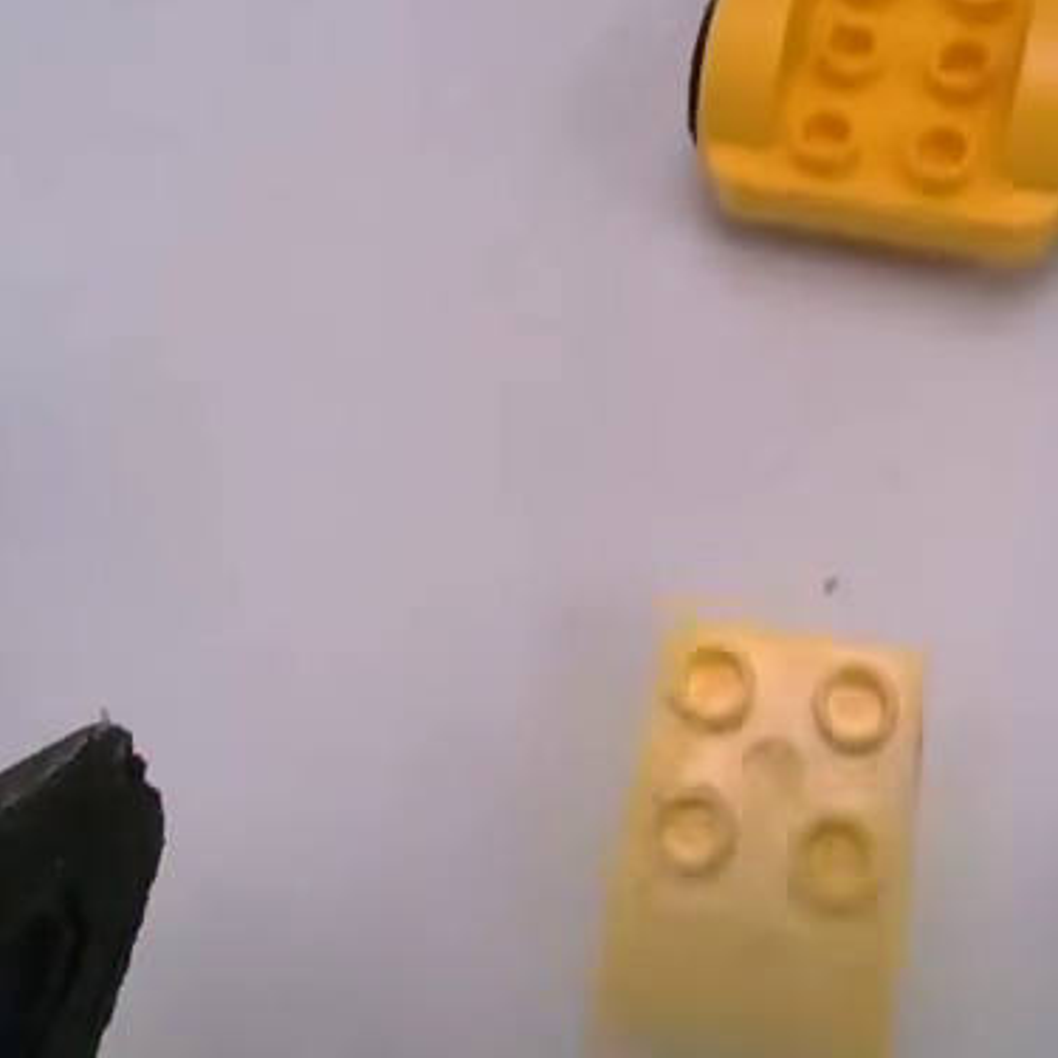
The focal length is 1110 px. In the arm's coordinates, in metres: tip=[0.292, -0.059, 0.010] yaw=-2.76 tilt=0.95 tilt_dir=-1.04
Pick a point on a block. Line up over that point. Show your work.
Block: pixel (768, 830)
Spot straight below the gripper: (736, 826)
Gap right in the image ≈ 0.003 m
Gap up in the image ≈ 0.000 m
Image right, in the arm's axes = (cos(yaw), sin(yaw)) = (cos(-2.76), sin(-2.76)) = (-0.928, -0.372)
Image up, in the arm's axes = (-sin(yaw), cos(yaw)) = (0.372, -0.928)
Move = gap right × image right + gap up × image up = 0.003 × (-0.928, -0.372) + 0.000 × (0.372, -0.928) = (-0.003, -0.001) m
Goal = tip + move = (0.292, -0.059) + (-0.003, -0.001) = (0.289, -0.060) m
Length of the move = √((-0.003)² + (-0.001)²) = 0.003 m
Already lined up (within 0.02 m)? 0.003 < 0.02, so yes
